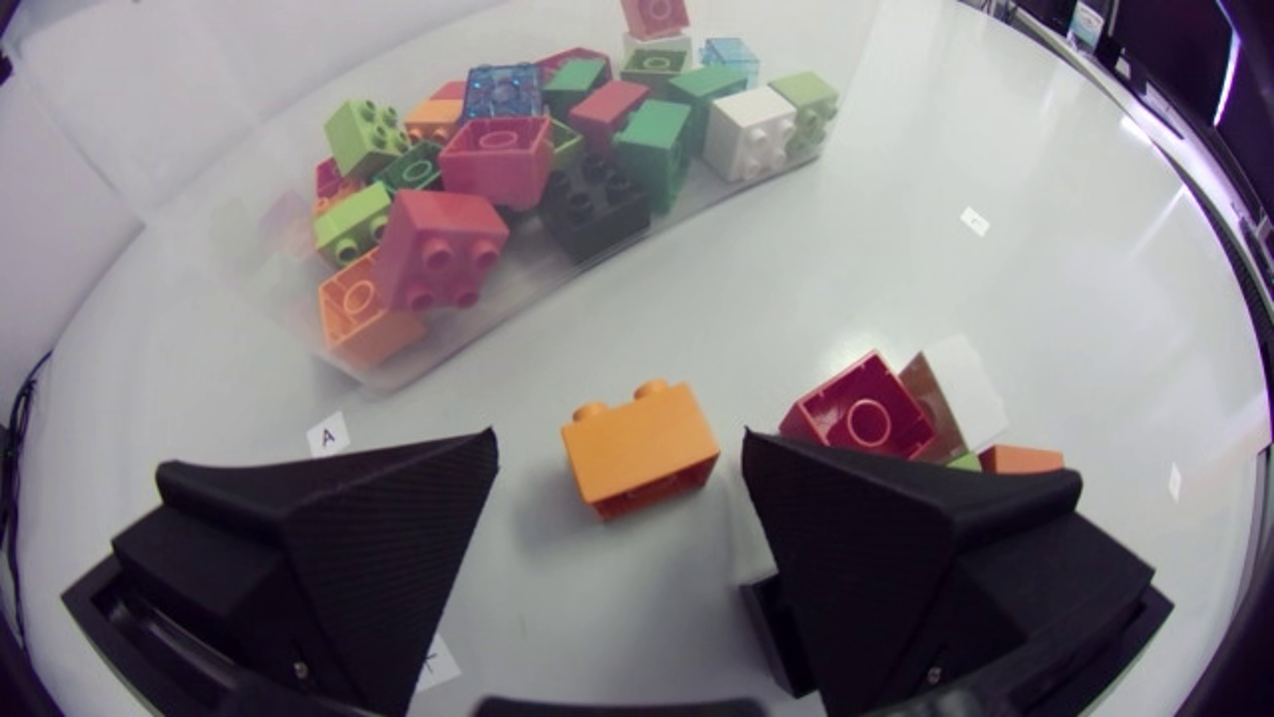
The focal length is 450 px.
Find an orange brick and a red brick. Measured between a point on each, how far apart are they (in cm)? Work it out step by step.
Orange brick: at (637, 447), depth ≈ 9.6 cm
Red brick: at (858, 407), depth ≈ 10.5 cm
Difference in the image plane ≈ 5.9 cm
Depth difference = 10.5 − 9.6 = 0.9 cm
Distance = √(difference in the image plane² + depth difference²) = √(5.9² + 0.9²) = 6.0 cm
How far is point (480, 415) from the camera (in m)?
0.136
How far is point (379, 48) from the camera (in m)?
0.062
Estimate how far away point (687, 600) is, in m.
0.102
